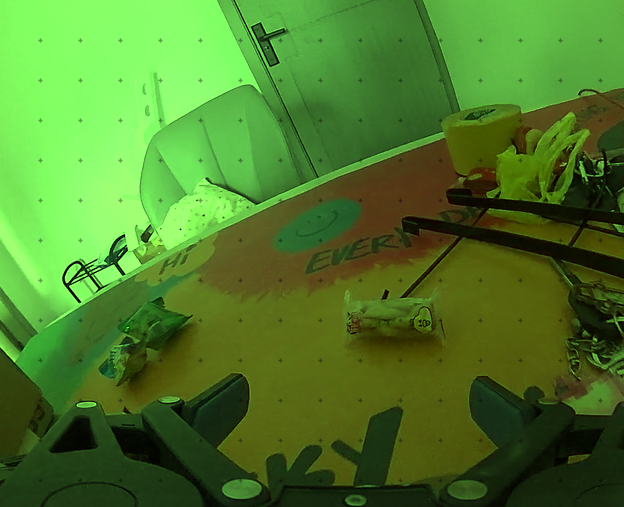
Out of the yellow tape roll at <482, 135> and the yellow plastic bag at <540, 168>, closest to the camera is the yellow plastic bag.
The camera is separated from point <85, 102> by 69 inches.
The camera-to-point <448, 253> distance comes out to 10 inches.
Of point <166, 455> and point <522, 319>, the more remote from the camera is point <522, 319>.
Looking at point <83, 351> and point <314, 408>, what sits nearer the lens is point <314, 408>.
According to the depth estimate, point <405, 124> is 72 inches from the camera.
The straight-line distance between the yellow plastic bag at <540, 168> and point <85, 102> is 88 inches.
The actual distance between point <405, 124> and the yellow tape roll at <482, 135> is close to 65 inches.
